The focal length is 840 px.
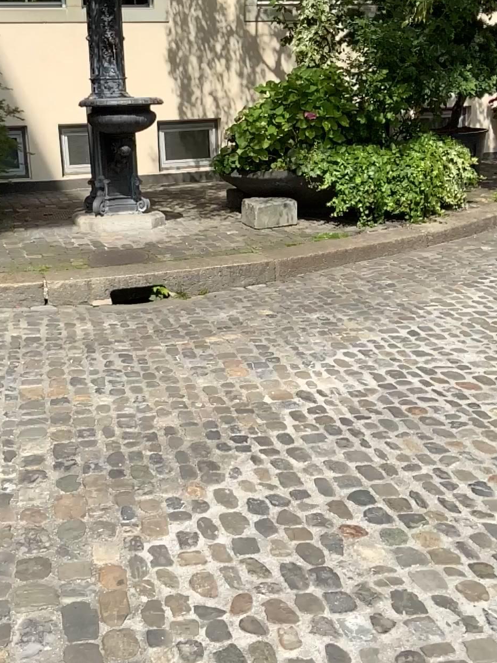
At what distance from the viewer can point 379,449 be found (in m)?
3.07

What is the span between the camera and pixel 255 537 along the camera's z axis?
249 centimetres

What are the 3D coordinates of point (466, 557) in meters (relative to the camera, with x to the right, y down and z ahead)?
(0.61, 0.63, 2.40)

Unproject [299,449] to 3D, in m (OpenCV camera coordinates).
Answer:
(0.18, 0.43, 3.08)

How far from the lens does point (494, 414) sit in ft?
11.2

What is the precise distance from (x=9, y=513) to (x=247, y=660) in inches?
39.7

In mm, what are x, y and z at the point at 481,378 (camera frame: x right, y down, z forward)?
(1041, 212, 3832)

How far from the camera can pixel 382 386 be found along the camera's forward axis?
3.73 meters

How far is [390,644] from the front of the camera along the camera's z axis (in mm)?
2032

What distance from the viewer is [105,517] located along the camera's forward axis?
260 centimetres

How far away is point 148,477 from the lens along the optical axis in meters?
2.87

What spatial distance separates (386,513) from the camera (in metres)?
2.63

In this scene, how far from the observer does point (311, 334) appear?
457 cm
